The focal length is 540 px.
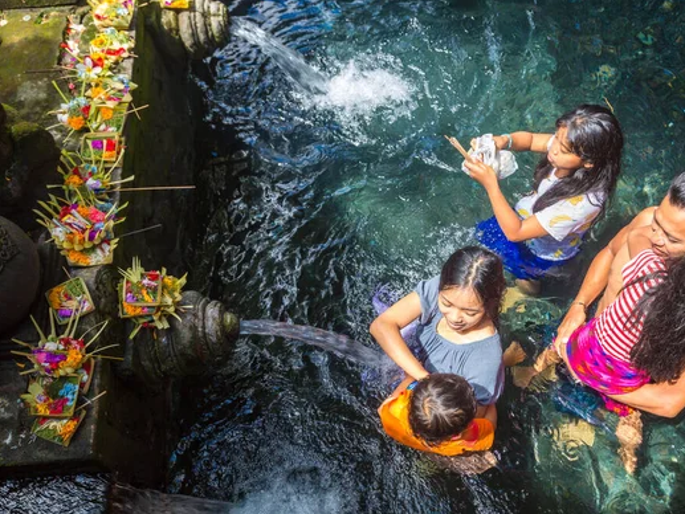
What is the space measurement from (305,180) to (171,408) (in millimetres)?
2147

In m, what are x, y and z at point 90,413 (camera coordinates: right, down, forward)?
(-1.27, 0.79, 2.78)

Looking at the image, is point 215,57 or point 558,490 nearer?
point 558,490

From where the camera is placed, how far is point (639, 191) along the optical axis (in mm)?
4571

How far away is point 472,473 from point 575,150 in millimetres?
1997

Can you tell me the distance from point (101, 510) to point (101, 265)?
51.2 inches

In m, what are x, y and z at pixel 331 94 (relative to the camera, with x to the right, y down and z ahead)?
(-0.10, -1.56, 5.23)

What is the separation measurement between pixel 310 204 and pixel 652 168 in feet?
9.81

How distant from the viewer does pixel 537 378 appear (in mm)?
3608

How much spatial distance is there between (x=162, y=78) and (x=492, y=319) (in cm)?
343

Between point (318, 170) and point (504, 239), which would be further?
point (318, 170)

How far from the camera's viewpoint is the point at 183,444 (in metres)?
3.58

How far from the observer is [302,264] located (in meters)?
4.31

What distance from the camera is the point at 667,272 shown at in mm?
2515

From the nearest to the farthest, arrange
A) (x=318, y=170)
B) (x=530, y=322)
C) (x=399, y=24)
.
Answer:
(x=530, y=322), (x=318, y=170), (x=399, y=24)

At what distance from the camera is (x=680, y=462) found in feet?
11.3

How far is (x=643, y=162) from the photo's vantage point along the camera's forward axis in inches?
185

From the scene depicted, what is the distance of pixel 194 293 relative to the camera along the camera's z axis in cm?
334

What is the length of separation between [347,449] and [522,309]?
65.3 inches

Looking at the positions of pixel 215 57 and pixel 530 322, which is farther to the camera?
pixel 215 57

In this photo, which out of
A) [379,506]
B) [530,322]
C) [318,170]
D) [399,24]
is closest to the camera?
[379,506]

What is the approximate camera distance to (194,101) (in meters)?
5.15

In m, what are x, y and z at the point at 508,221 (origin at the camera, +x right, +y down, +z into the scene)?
(0.97, -0.21, 3.14)
